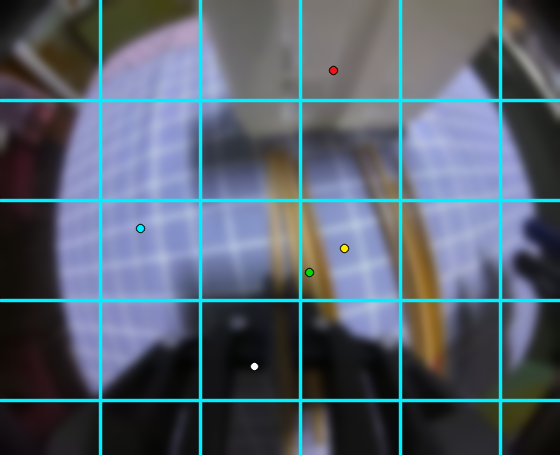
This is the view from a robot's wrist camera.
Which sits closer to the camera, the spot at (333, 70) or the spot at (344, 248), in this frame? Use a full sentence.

Out of the spot at (333, 70) and the spot at (344, 248), closest to the camera is the spot at (333, 70).

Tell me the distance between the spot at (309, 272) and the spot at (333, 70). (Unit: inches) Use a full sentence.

The direct distance between the spot at (309, 272) and the spot at (333, 70) works out to 4.4 inches.

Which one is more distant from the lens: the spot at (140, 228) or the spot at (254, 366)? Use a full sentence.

In terms of distance to the camera, between the spot at (140, 228) and the spot at (254, 366) the larger belongs to the spot at (140, 228).

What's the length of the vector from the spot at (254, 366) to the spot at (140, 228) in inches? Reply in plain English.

Straight-line distance, the spot at (254, 366) to the spot at (140, 228): 5.1 inches.

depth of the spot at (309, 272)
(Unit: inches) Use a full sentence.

From the lens, the spot at (309, 272) is about 5.0 inches away.

